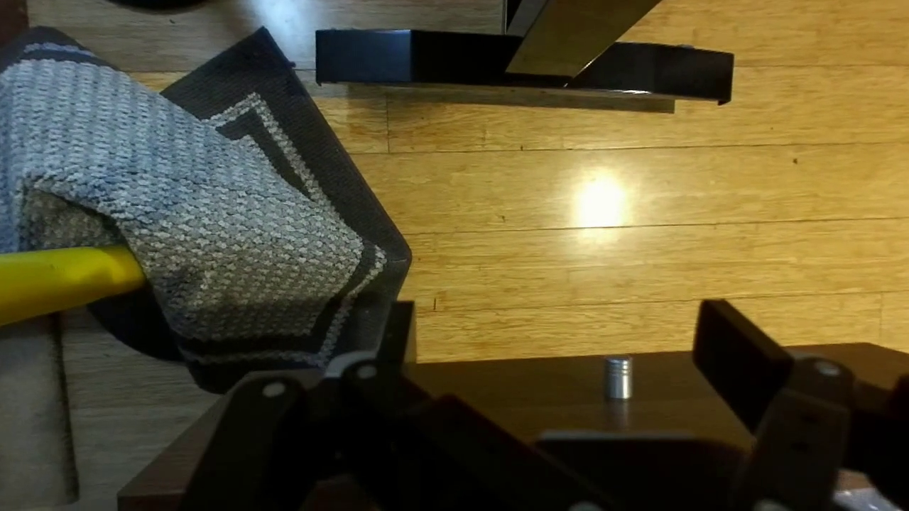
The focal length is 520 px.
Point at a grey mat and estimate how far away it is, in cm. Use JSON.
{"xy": [234, 234], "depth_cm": 72.8}
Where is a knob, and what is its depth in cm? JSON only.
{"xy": [619, 377], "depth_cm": 21.7}
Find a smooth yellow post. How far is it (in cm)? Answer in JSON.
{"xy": [64, 280], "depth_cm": 54.5}
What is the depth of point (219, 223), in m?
0.716
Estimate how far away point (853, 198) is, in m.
0.935
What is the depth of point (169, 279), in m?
0.716
